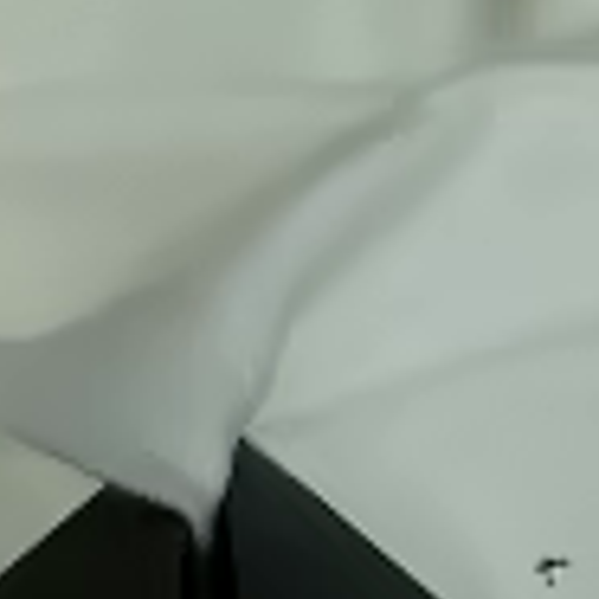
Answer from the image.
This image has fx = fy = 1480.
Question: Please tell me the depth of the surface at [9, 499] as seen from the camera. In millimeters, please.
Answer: It's roughly 430 mm from the lens.

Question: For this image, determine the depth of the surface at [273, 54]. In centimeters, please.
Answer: I'd say 37.3 cm.

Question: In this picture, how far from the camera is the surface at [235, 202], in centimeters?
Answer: Looks like 38.7 cm.

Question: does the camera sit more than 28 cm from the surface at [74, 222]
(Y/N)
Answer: Y

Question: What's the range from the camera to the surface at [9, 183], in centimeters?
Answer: I'd estimate 39.1 cm.

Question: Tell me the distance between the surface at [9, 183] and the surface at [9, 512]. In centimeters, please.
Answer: My estimate is 10.2 cm.

